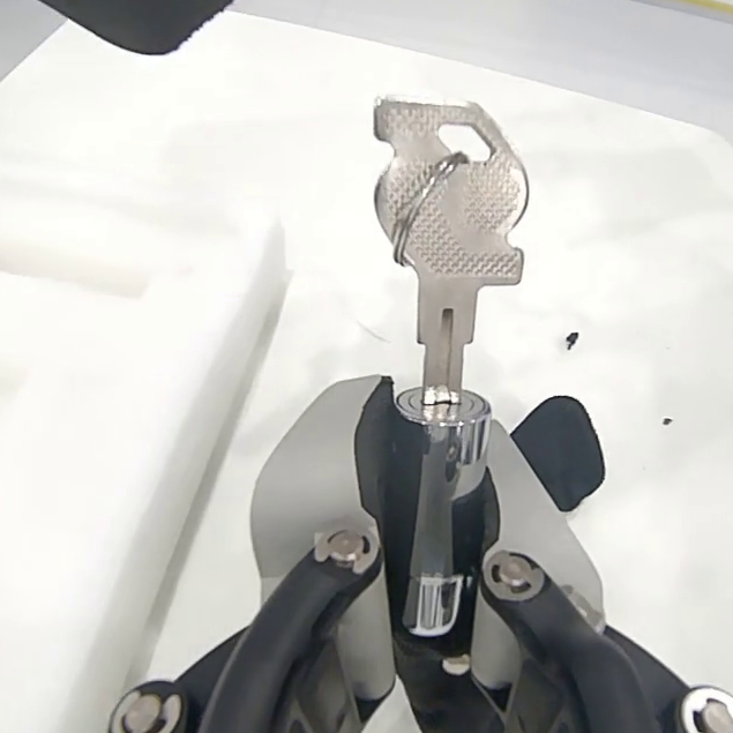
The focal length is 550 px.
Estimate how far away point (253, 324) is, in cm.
28.0
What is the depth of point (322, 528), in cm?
9.7
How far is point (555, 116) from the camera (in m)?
0.481
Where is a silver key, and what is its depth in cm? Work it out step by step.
Position in the image: (447, 208)
Opposite edges: (450, 105), (454, 400)
Apparent span = √((454 − 450)² + (400 − 105)²) = 295 px
True span ≈ 5.6 cm
Depth = focal length × true span / apparent span = 550 × 5.6 / 295 = 10.4 cm
